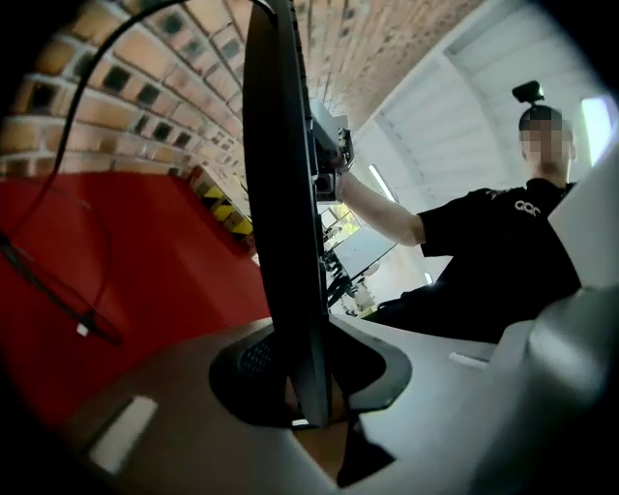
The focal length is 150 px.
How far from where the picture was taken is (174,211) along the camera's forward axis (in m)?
0.30

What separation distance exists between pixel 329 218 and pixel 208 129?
5.35m

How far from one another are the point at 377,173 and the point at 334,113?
7.852 ft

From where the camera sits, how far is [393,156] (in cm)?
233.5

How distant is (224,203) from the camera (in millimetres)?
463

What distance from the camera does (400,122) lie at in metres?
1.67

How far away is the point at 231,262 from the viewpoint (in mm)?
388

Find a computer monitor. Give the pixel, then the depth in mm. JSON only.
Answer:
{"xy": [286, 193], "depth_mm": 55}

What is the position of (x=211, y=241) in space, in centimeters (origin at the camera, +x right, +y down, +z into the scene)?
(-27.6, -0.8, 36.6)

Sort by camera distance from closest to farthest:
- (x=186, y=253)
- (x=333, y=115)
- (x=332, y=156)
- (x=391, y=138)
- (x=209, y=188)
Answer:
(x=332, y=156)
(x=186, y=253)
(x=209, y=188)
(x=333, y=115)
(x=391, y=138)

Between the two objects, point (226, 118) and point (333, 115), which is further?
point (333, 115)

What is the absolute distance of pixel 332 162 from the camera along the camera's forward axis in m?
0.19

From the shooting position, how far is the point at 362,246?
2.62m

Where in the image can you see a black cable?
(45, 288)

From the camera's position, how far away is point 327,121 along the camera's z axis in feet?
0.42

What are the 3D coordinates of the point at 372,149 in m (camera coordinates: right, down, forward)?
(1.378, -2.078, 2.748)

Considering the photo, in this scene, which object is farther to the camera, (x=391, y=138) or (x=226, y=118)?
(x=391, y=138)

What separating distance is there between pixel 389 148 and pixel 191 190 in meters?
3.04

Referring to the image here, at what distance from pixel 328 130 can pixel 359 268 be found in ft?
7.71
